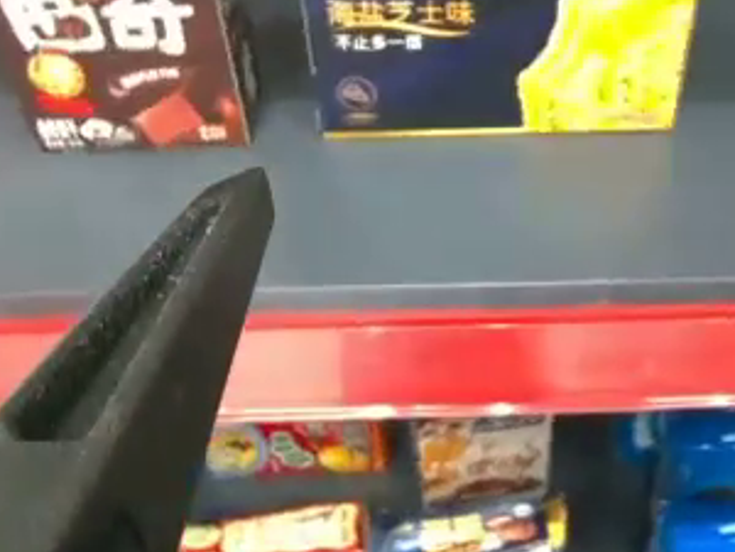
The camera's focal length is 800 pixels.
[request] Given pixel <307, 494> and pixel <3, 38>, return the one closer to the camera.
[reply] Closer: pixel <3, 38>
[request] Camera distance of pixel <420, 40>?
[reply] Pixel <420, 40> sits about 322 mm away.
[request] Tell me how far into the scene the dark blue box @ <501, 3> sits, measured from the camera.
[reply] I'd estimate 310 mm.
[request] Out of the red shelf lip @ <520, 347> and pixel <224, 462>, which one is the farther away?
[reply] The farther one is pixel <224, 462>.
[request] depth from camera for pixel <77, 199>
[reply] 340 mm.
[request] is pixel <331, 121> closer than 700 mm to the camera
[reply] Yes.
